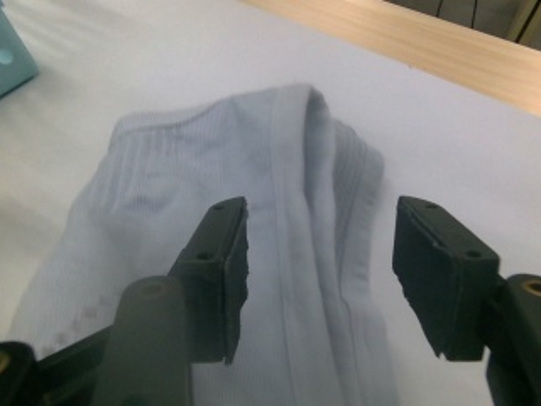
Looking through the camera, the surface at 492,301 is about 6.7 cm away.
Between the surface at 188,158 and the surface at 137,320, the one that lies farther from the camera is the surface at 188,158.
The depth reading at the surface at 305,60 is 25.6 cm.
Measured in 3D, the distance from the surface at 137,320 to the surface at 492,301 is 6.4 cm.
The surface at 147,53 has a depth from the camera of 27.2 cm.
